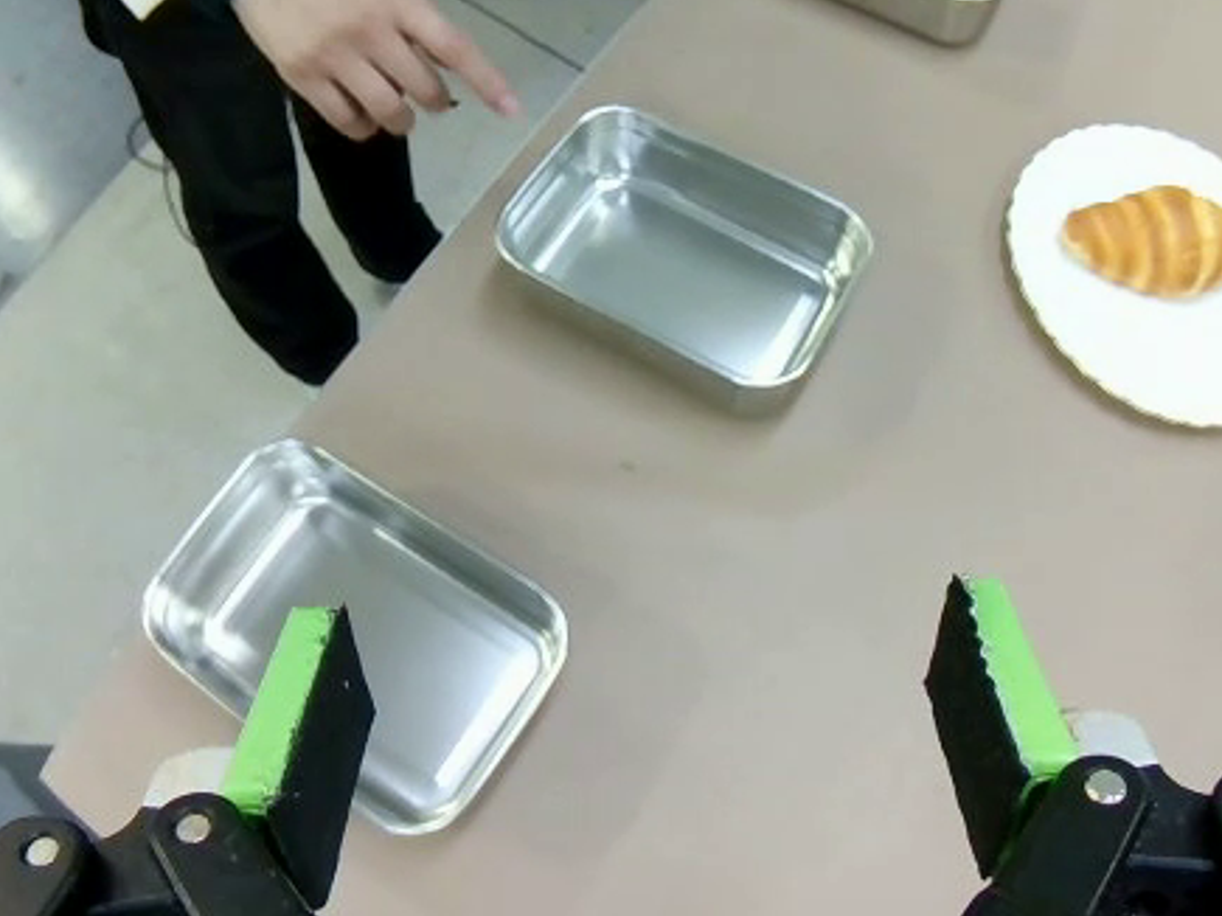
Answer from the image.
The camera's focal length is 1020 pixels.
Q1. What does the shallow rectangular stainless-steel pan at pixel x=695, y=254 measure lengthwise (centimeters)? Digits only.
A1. 18.6

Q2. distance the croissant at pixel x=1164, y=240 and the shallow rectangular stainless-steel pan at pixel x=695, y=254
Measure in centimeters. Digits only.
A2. 29.0

